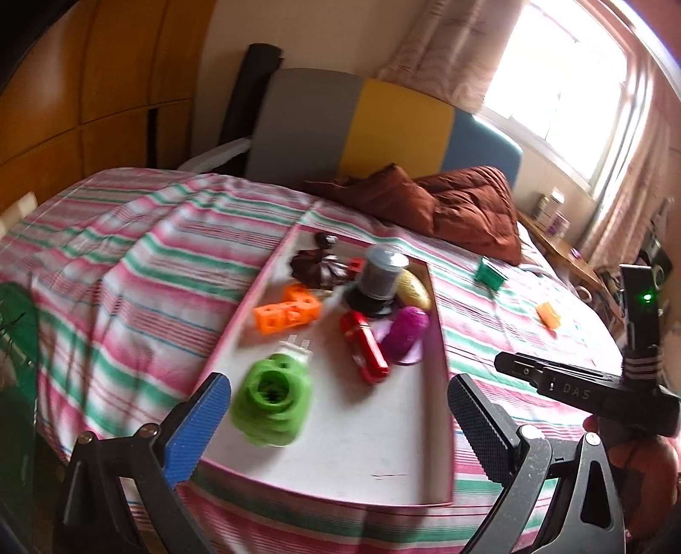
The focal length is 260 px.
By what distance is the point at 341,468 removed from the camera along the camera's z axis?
6.34 inches

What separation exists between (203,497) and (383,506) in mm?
120

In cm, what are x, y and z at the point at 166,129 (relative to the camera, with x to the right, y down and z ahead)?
(-82.4, -80.5, 85.5)

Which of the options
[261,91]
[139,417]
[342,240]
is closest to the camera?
[139,417]

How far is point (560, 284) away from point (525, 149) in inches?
37.26

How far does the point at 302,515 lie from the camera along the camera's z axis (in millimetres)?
130

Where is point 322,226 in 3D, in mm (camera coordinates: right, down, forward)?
(-25, -116, 412)

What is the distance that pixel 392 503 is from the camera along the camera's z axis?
0.476 ft

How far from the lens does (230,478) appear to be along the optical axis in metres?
0.135

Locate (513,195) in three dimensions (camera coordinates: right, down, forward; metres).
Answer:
(1.003, -0.584, 1.162)

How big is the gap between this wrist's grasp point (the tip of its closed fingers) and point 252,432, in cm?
7.5

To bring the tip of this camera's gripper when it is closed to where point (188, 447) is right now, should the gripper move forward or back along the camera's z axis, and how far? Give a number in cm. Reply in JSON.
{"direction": "back", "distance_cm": 6.3}

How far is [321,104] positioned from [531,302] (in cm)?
96.3

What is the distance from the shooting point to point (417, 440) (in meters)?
0.189

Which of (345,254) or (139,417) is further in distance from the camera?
(345,254)

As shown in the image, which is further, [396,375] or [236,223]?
[236,223]

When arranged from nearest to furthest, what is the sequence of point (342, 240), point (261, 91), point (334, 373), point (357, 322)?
point (334, 373), point (357, 322), point (342, 240), point (261, 91)

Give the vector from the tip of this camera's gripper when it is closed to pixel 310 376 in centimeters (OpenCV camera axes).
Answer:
(-2.3, 3.3, 8.4)

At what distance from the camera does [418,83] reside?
79.5 centimetres

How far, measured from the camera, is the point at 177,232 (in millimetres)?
325

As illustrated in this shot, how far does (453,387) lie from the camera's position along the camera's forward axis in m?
0.104

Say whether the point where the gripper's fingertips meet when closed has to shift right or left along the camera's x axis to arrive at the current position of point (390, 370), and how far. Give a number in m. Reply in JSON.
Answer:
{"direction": "right", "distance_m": 0.050}

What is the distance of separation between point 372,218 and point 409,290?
244 mm

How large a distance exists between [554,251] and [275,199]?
1.107 metres

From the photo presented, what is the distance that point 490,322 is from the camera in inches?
13.72

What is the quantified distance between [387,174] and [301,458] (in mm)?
450

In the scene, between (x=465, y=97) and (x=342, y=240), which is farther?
(x=465, y=97)
